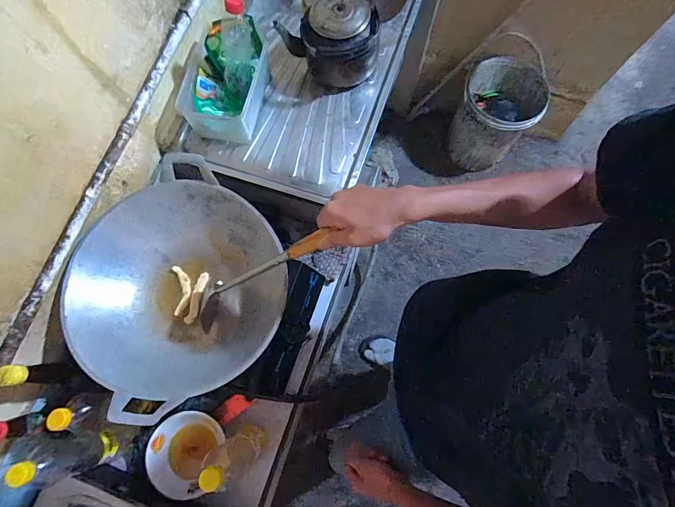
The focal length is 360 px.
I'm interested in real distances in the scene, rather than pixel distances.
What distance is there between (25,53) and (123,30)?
0.604 ft

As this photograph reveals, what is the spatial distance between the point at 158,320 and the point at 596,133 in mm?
1992

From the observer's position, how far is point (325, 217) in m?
0.470

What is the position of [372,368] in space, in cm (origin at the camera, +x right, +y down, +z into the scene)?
(13.1, 43.5, 135.7)

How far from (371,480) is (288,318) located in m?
0.345

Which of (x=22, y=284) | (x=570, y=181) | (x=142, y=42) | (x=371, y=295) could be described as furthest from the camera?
(x=371, y=295)

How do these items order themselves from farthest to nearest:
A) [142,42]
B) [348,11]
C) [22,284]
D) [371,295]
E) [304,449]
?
[371,295], [304,449], [348,11], [142,42], [22,284]

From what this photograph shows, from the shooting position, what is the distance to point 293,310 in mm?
795

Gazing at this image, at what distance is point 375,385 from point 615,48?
60.16 inches

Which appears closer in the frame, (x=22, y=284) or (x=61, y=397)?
(x=22, y=284)

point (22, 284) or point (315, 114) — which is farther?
point (315, 114)

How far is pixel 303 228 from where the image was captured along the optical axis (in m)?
0.902

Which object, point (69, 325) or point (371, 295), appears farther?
point (371, 295)

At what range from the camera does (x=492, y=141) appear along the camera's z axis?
4.922 ft

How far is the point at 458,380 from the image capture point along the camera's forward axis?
0.485 metres

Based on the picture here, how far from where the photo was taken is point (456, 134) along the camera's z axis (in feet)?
5.019

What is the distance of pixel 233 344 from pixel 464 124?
4.231 feet

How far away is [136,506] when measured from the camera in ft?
2.116

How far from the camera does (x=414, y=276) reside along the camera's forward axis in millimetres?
1466

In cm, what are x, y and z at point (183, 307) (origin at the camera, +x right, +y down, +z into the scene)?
(-30.2, 10.7, 70.4)

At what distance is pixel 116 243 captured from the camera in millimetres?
683

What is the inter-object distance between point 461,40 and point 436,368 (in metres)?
1.403

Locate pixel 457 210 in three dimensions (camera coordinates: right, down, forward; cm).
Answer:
(14.6, -5.2, 43.5)
